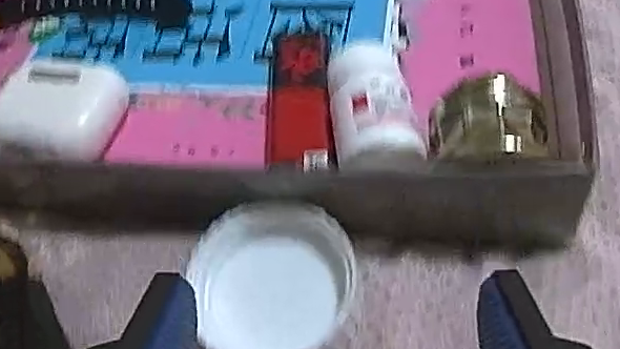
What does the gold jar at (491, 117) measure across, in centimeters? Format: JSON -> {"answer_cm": 3.5}
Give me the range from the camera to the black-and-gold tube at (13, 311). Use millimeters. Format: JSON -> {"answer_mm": 180}
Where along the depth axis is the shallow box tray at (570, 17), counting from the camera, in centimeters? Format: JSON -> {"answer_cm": 21.9}
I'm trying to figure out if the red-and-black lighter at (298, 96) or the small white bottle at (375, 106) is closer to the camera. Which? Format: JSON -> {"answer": "small white bottle"}
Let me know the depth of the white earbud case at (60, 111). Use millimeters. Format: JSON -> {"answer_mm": 223}
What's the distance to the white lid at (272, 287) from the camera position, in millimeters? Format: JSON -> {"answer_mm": 183}
